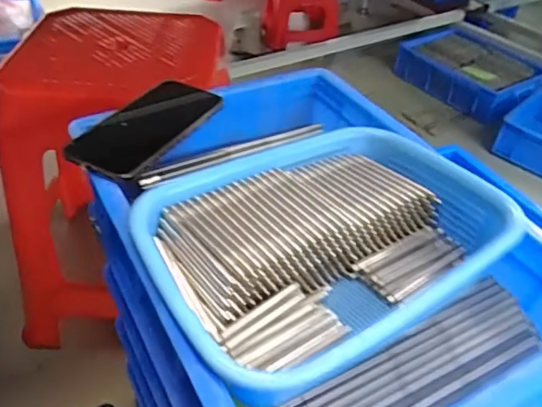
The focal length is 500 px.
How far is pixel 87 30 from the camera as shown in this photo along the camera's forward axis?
2.423ft

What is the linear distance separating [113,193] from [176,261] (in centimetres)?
7.8

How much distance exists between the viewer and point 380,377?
369 millimetres

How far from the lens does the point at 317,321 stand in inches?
15.02

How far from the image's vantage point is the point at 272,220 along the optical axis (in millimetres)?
412

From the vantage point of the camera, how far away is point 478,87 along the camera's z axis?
1.663 m

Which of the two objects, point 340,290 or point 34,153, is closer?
point 340,290

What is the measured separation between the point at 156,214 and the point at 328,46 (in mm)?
1406

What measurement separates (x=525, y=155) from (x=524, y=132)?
6.4cm

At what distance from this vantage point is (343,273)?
1.450ft

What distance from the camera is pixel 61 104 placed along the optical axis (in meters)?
0.602

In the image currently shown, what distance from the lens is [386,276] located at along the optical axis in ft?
1.402

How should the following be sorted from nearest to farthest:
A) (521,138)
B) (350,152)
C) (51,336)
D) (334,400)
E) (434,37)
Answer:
(334,400)
(350,152)
(51,336)
(521,138)
(434,37)

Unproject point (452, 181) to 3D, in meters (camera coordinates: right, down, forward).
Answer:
(0.162, -0.019, 0.455)

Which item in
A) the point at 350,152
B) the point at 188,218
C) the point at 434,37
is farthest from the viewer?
the point at 434,37

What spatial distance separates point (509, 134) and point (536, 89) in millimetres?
338

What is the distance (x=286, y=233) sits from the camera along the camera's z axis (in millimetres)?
404

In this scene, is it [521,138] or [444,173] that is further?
[521,138]

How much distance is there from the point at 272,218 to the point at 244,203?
1.18 inches

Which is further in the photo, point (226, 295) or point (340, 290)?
point (340, 290)

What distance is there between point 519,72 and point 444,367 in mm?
1604

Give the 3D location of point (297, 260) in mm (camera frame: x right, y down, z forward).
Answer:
(21, 45, 401)

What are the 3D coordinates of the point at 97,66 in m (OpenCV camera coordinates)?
(-0.231, -0.182, 0.668)
